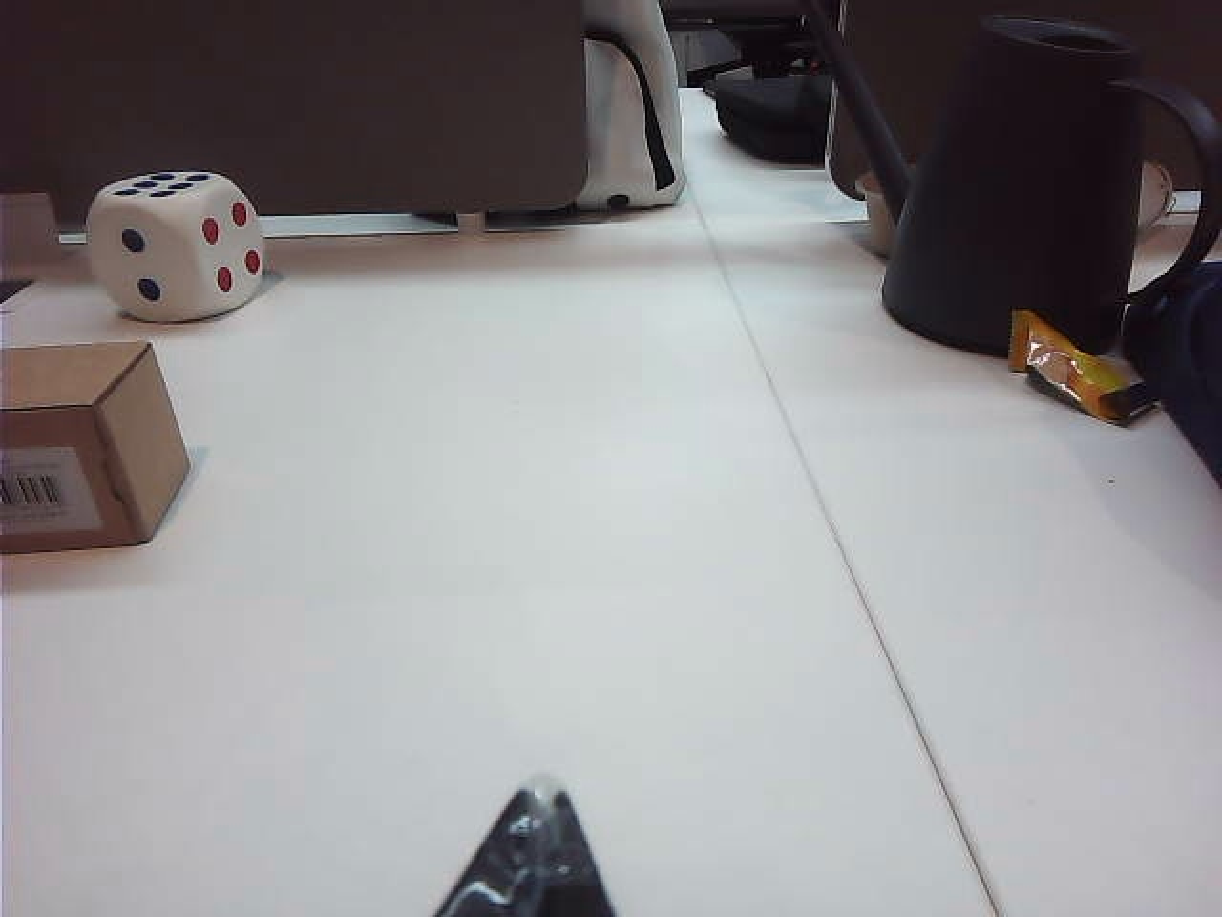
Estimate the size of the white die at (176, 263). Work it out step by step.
True size: about 10.2 cm
Endpoints: (171, 173), (180, 322)
Apparent size = sqrt((180 - 171)^2 + (322 - 173)^2) = 149 px
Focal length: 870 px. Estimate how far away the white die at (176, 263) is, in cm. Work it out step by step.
Distance = focal length * true size / apparent size = 870 * 10.2 / 149 = 59.6 cm
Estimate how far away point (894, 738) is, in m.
0.278
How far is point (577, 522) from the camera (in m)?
0.381
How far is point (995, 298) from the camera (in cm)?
50.7
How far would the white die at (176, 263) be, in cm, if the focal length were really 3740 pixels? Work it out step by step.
Distance = focal length * true size / apparent size = 3740 * 10.2 / 149 = 256.0 cm
